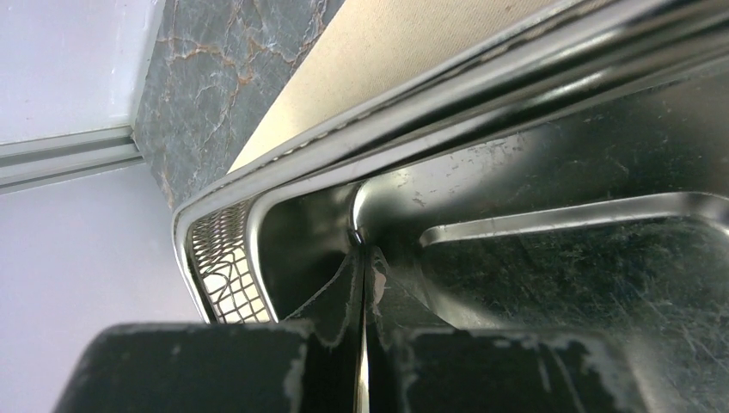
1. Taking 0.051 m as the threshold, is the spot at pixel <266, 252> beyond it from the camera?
Yes.
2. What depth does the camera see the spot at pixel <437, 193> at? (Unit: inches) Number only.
4.8
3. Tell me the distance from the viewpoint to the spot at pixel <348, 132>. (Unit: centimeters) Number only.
6.9
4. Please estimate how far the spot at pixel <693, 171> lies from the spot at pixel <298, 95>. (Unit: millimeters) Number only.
139
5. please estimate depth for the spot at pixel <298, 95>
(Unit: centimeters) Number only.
16.4
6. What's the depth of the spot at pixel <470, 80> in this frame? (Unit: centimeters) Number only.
5.5
